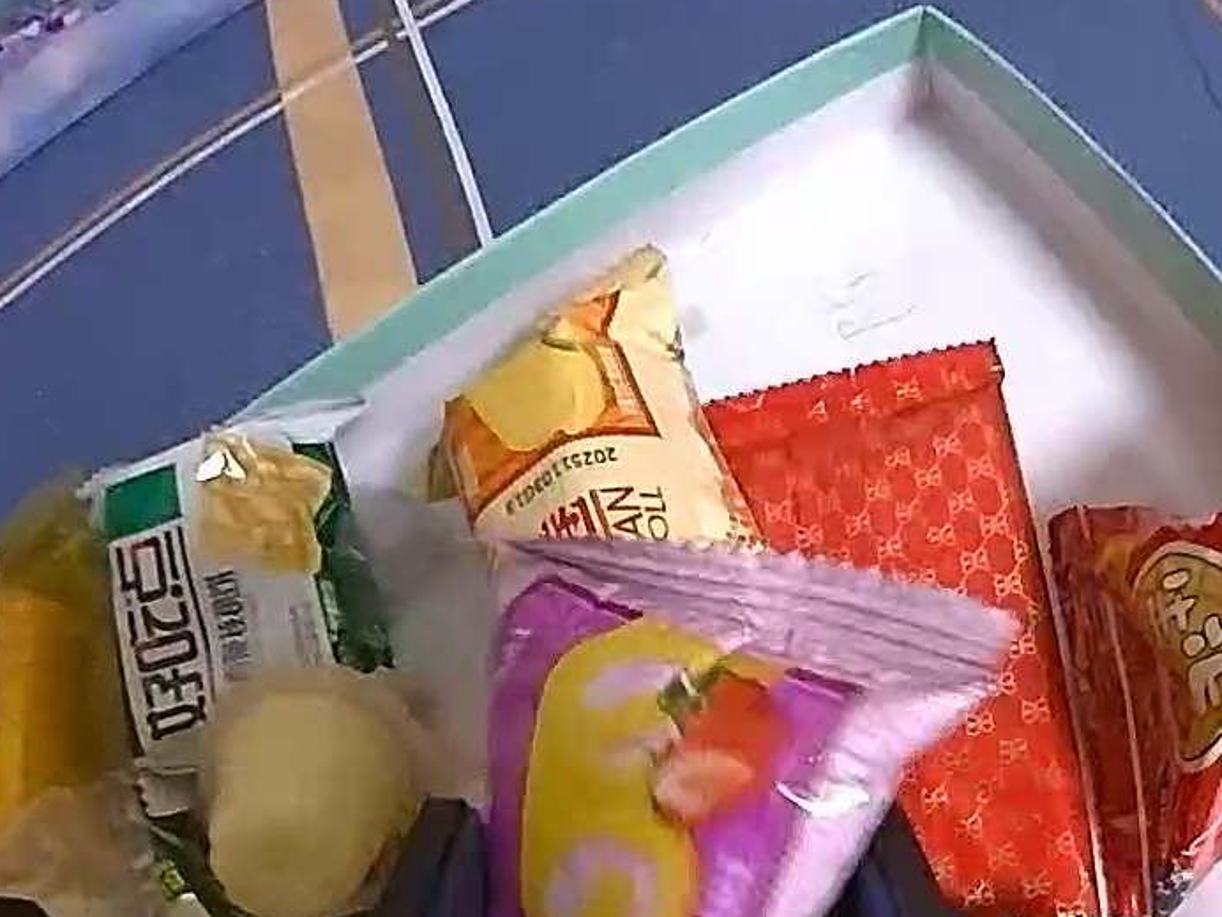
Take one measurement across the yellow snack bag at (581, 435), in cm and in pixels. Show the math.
True span: about 4.5 cm
Edges: (450, 481), (695, 397)
Span in pixels = sqrt((695 - 450)^2 + (481 - 397)^2) = 259 px
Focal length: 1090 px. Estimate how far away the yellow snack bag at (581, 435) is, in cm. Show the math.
Depth = focal length * true span / span in pixels = 1090 * 4.5 / 259 = 18.9 cm
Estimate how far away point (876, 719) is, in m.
0.10
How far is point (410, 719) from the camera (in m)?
0.21
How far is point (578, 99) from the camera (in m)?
0.27
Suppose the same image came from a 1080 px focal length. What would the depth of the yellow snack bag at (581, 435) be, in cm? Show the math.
Depth = focal length * true span / span in pixels = 1080 * 4.5 / 259 = 18.8 cm
